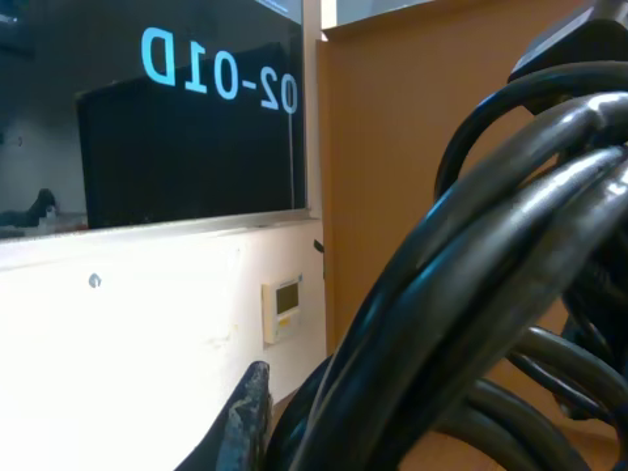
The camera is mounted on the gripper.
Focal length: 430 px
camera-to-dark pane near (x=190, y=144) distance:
728 mm
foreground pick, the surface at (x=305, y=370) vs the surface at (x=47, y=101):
the surface at (x=47, y=101)
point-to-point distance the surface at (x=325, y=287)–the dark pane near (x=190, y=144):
493 mm
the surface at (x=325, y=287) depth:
1050 mm
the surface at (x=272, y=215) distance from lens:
918 mm
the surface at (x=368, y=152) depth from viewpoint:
935 mm
